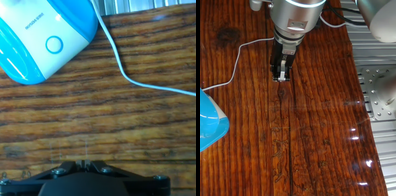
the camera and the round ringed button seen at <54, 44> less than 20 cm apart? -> No.
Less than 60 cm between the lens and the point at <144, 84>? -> Yes.
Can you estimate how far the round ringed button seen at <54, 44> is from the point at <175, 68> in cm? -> The distance is about 19.1 cm.
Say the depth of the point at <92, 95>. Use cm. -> The point at <92, 95> sits about 39.5 cm away.
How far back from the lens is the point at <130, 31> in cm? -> Roughly 39.5 cm.
